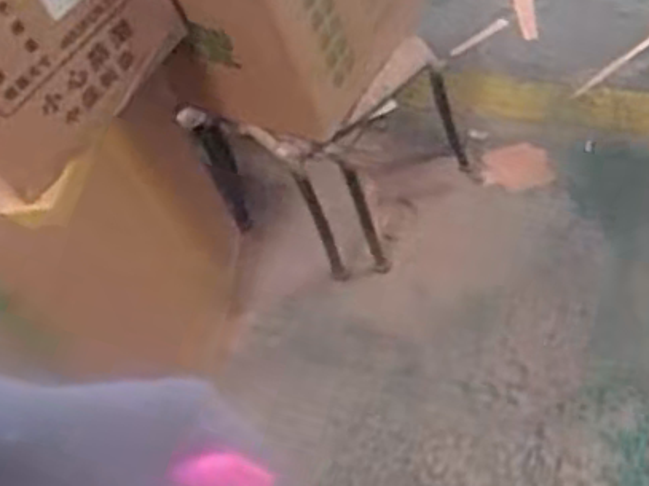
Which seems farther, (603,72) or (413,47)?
(603,72)

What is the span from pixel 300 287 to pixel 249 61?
0.541 metres

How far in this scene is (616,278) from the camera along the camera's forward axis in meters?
1.542

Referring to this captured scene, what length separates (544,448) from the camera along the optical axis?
1.403 metres

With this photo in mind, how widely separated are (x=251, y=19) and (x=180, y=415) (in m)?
0.876

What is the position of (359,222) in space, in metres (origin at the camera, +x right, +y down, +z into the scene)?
(0.060, -0.034, 1.529)

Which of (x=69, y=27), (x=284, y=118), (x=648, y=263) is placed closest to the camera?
(x=69, y=27)

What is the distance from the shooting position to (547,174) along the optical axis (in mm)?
1707

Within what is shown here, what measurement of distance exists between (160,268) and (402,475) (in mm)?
480

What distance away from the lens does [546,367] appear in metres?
1.479

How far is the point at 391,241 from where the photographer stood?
171.2 centimetres

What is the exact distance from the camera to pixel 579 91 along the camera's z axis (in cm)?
179.2

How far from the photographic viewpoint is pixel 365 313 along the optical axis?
1.649 m

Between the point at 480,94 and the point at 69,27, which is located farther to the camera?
the point at 480,94

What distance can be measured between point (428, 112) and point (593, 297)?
0.564 m

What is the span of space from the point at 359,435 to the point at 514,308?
32.1cm

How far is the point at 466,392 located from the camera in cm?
149.4

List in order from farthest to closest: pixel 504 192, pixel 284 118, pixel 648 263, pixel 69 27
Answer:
pixel 504 192 > pixel 648 263 > pixel 284 118 > pixel 69 27

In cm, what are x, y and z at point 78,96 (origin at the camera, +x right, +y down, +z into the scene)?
(-27.7, -17.6, 118.5)

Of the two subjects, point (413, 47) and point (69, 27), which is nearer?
point (69, 27)

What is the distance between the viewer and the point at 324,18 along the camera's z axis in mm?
1292

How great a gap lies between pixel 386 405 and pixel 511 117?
653 millimetres

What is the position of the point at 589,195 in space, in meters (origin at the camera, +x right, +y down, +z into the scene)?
(0.483, -0.084, 1.649)
